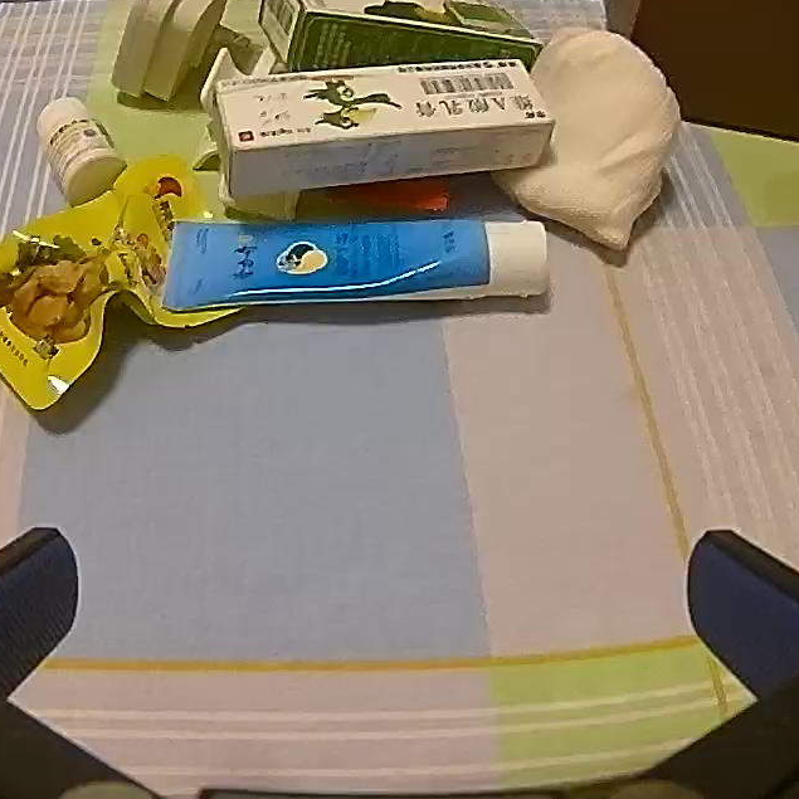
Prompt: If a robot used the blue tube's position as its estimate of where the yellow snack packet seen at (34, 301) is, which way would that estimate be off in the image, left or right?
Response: right

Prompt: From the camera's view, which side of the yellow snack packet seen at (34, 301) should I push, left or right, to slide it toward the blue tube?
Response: left

